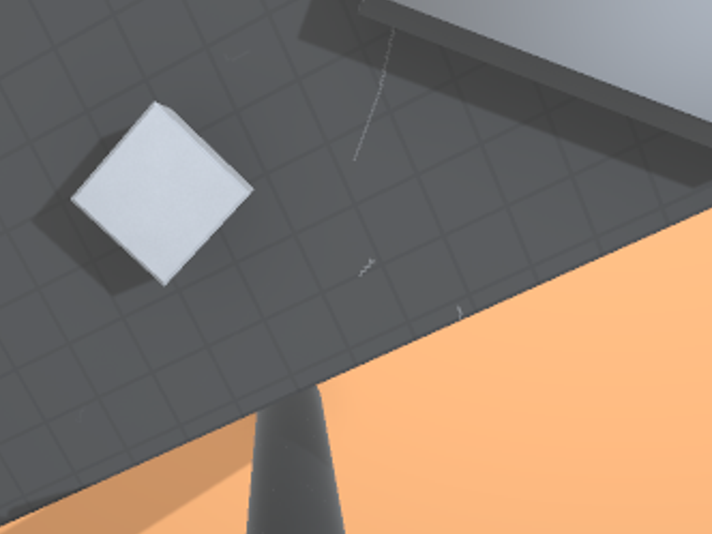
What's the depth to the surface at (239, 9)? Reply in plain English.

Approximately 233 mm.

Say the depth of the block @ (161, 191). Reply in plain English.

Roughly 203 mm.

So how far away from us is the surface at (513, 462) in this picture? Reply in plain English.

The depth is 1091 mm.

